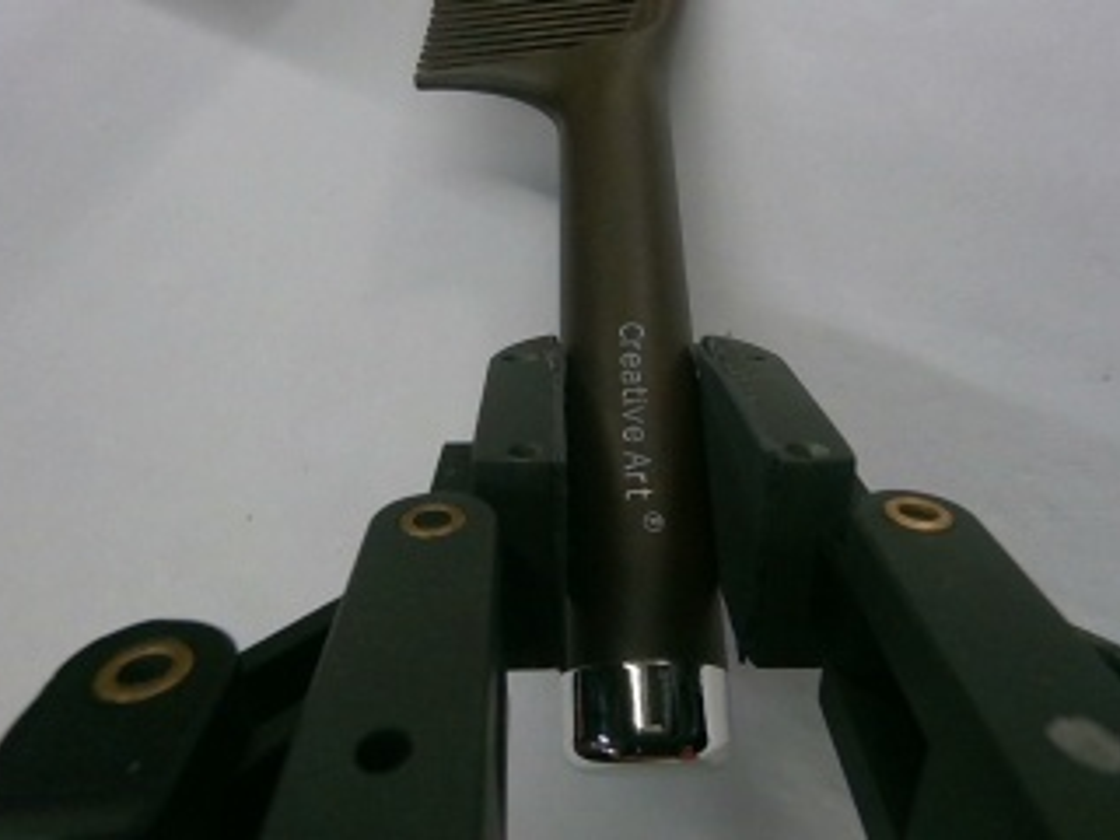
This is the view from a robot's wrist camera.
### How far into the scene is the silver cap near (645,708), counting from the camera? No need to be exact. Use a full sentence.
The distance from the camera to the silver cap near (645,708) is 0.08 m.

